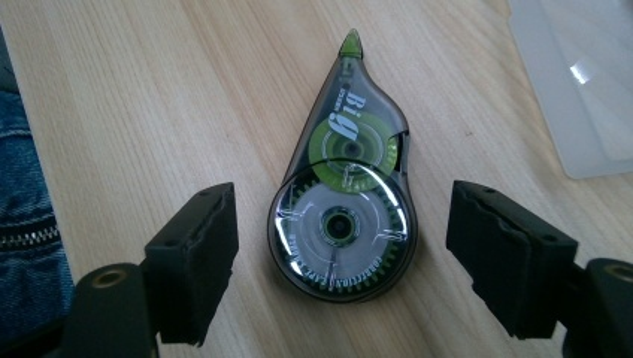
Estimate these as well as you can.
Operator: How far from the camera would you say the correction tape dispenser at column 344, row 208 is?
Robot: about 0.106 meters
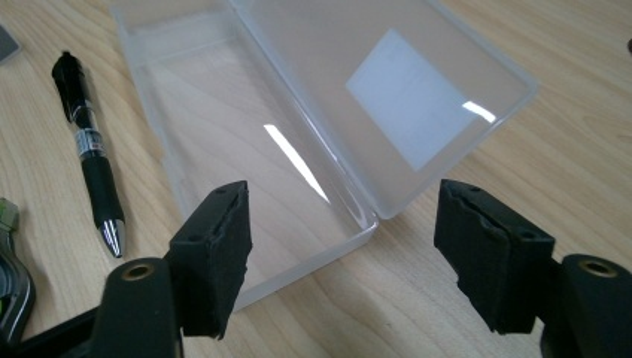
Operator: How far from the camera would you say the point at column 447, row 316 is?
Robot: about 0.134 meters
